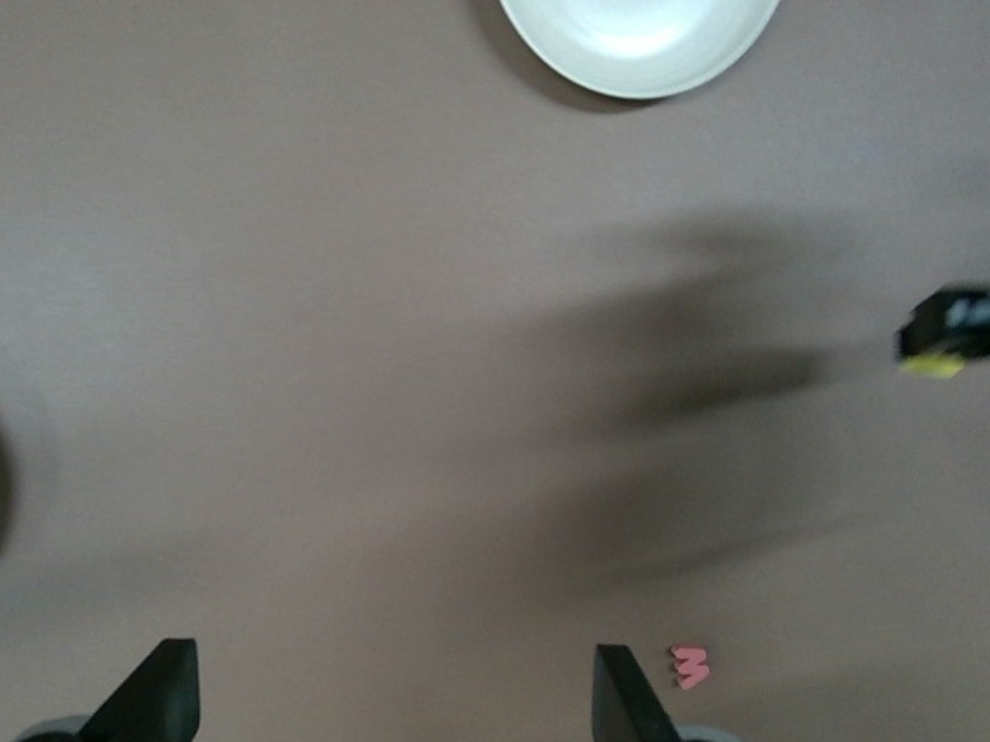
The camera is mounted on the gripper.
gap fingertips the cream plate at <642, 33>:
17 in.
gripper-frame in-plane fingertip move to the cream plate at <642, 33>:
6 in to the right, then 12 in up.
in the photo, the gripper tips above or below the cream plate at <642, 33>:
Below.
